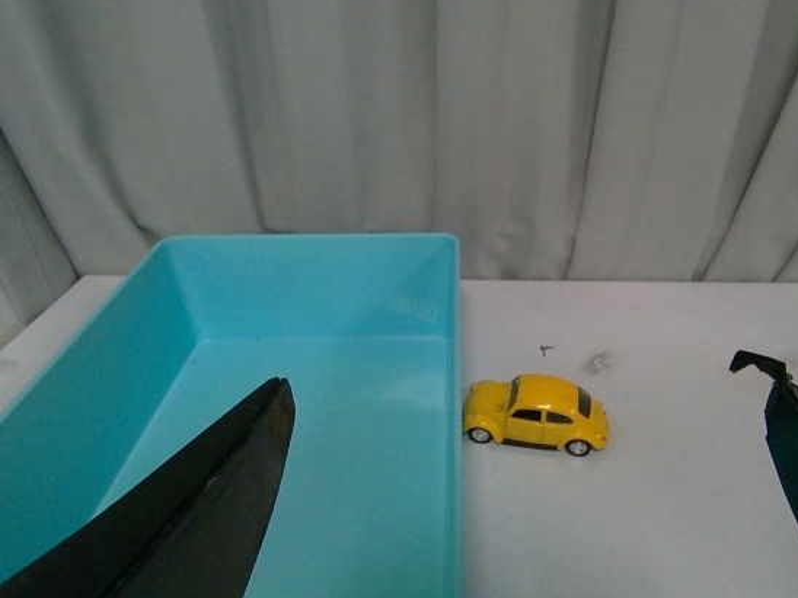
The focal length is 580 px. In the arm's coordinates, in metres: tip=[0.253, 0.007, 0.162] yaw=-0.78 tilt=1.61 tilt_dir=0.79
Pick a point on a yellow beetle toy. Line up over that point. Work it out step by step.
Yellow beetle toy: at (536, 413)
Where the gripper would land: below the picture
Gap right in the picture ≈ 0.047 m
Gap up in the picture ≈ 0.228 m
Picture right, in the arm's axes = (cos(yaw), sin(yaw)) = (cos(-0.78), sin(-0.78)) = (0.711, -0.703)
Picture up, in the arm's axes = (-sin(yaw), cos(yaw)) = (0.703, 0.711)
Move = gap right × picture right + gap up × picture up = 0.047 × (0.711, -0.703) + 0.228 × (0.703, 0.711) = (0.194, 0.129) m
New position = tip + move = (0.253, 0.007) + (0.194, 0.129) = (0.447, 0.136) m
Length of the move = √(0.194² + 0.129²) = 0.233 m
Lined up already (within 0.02 m)? 0.233 ≥ 0.02, so no
